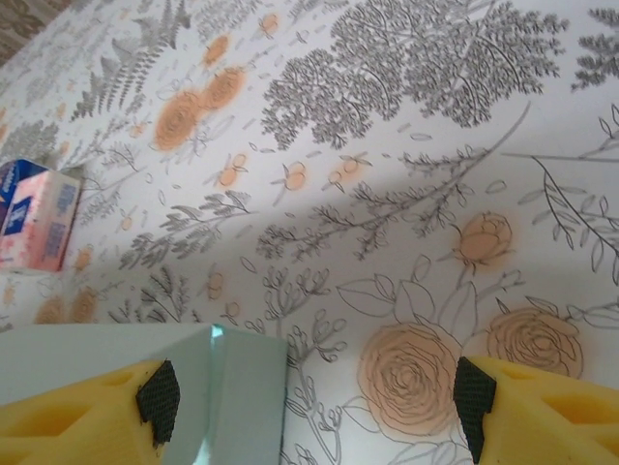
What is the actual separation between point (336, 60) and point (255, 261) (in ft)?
0.371

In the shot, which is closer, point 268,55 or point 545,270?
point 545,270

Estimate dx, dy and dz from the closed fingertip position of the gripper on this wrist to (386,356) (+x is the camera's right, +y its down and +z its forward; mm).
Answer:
(27, 11, 48)

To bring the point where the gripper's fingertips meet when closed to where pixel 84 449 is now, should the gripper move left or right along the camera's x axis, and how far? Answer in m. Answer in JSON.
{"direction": "left", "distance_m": 0.036}

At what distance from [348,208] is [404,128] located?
0.141 feet

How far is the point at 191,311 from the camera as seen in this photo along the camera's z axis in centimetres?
19.8

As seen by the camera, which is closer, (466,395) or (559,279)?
(466,395)

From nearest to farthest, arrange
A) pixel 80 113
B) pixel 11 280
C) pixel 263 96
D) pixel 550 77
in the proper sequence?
pixel 550 77 → pixel 263 96 → pixel 11 280 → pixel 80 113

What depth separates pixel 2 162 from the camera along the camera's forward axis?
408 mm

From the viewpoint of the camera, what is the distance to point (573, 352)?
113mm

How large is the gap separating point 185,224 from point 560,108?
0.190m

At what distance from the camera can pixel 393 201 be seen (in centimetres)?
15.8

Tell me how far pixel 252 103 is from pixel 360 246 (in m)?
0.118

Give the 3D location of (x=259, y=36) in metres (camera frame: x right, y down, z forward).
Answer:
(-0.034, -0.125, 0.239)

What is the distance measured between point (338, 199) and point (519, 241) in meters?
0.076

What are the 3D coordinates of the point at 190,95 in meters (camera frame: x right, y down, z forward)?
(-0.084, -0.094, 0.260)

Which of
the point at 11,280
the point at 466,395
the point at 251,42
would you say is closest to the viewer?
the point at 466,395

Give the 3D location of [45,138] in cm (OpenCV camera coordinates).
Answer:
(-26.2, -9.3, 36.8)

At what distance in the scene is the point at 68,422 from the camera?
0.070 metres

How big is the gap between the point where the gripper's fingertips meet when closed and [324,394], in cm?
6.3

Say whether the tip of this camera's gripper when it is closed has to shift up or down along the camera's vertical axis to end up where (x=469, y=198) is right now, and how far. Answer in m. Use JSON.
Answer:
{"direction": "up", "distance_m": 0.049}

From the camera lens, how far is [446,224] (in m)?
0.144

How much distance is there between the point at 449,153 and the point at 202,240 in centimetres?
13.5

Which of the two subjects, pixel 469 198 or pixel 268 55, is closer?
pixel 469 198

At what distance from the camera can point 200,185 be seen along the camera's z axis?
0.226m

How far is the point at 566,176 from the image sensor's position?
5.04 inches

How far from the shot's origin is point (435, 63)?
16.7 cm
